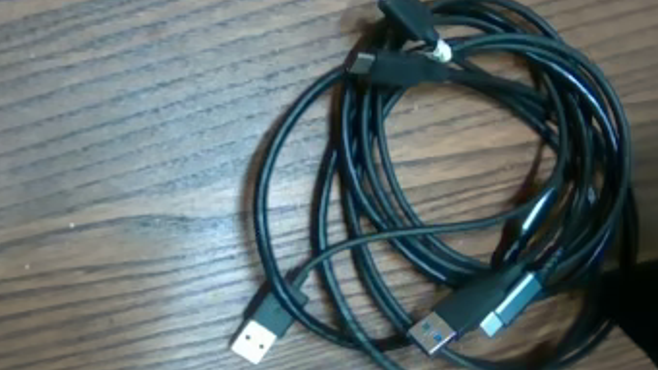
Along the optical axis, what's the offset from point [130, 341] to point [597, 57] in centimetres? Round it.
7 cm

Along the optical axis, what's the offset from point [10, 107] to point [339, 66] in centimetres? Round it.
3 cm

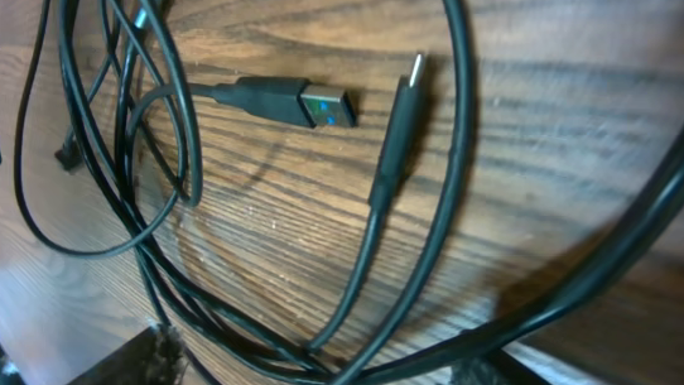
Along the optical axis, what's the offset from point [619, 18] to point [419, 15] in centimetres? Round it.
2 cm

